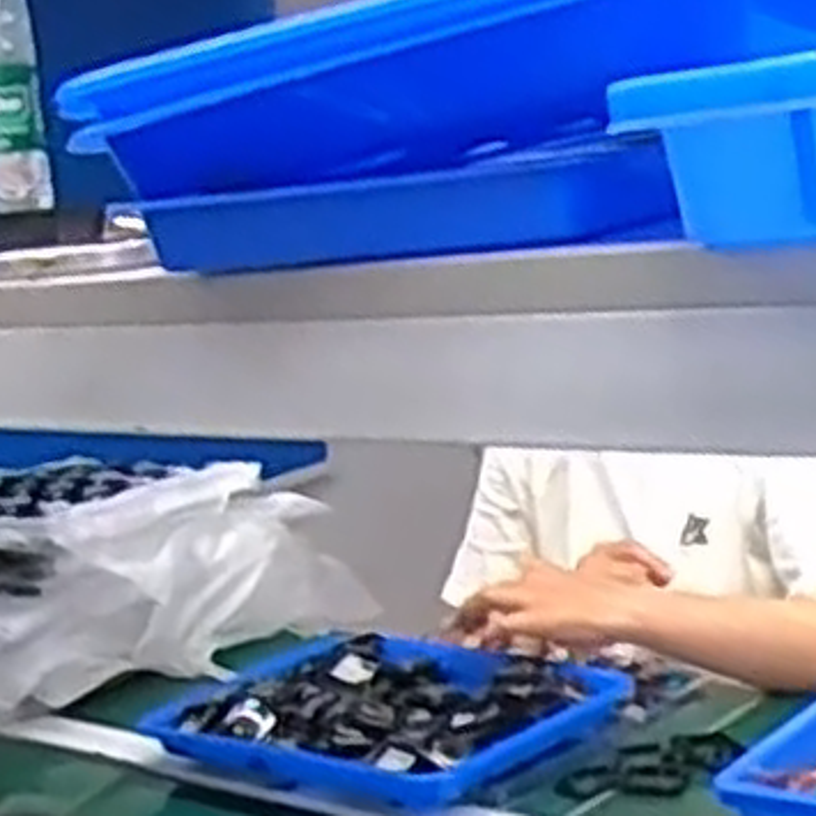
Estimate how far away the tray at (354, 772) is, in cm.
126.4
